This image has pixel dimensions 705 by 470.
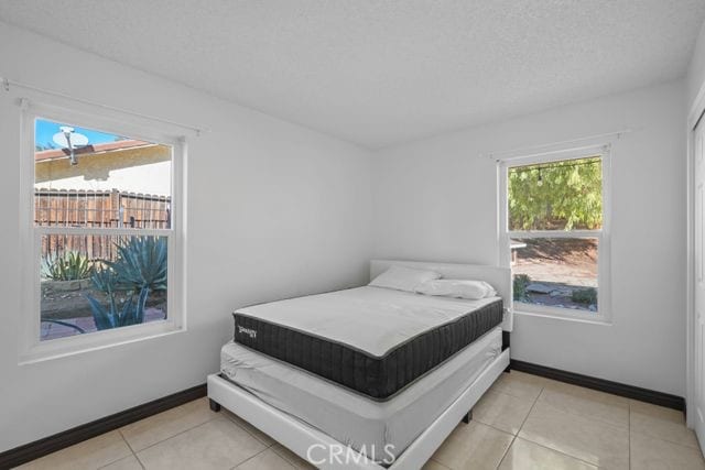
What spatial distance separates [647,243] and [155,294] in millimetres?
3769

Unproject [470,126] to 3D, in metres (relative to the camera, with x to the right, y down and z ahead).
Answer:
(1.21, -1.12, 3.43)

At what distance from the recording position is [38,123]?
6.64 ft

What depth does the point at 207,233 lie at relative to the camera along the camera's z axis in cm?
267

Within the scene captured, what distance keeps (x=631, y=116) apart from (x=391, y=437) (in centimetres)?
295

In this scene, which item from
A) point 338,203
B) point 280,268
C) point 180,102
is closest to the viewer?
point 180,102

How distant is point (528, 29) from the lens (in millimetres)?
1878

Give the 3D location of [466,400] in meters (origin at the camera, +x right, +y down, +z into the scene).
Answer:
(0.73, 1.06, 2.15)

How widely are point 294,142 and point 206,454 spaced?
2.64 m

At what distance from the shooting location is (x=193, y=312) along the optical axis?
2570mm

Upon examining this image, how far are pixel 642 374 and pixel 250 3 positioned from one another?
3647mm

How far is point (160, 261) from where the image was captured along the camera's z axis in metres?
2.55

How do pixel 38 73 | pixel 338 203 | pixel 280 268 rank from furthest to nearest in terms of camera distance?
pixel 338 203 → pixel 280 268 → pixel 38 73

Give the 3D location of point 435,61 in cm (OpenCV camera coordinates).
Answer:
(55, -115, 222)

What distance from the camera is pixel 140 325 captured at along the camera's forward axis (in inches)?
95.7

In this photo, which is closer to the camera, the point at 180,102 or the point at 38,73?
the point at 38,73

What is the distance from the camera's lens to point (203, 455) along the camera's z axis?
190 cm

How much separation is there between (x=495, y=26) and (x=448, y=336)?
5.98ft

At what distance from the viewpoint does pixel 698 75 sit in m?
1.93

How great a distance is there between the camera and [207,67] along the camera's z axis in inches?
90.7

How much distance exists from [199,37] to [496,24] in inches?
66.8

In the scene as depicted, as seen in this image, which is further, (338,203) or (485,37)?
(338,203)

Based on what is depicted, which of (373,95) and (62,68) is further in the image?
(373,95)
